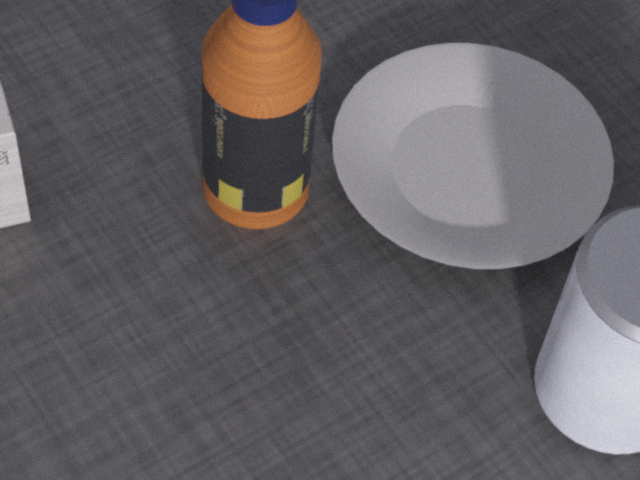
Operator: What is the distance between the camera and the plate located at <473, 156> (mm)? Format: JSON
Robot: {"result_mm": 805}
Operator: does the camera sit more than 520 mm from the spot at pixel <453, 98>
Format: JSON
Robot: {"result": true}
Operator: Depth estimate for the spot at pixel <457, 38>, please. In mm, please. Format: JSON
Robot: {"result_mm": 857}
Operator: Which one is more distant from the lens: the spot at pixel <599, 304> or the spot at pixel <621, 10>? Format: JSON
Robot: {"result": "spot at pixel <621, 10>"}
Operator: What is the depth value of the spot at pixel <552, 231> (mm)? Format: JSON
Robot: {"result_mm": 769}
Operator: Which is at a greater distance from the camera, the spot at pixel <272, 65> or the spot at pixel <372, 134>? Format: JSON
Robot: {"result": "spot at pixel <372, 134>"}
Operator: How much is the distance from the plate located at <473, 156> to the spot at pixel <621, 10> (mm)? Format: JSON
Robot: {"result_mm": 149}
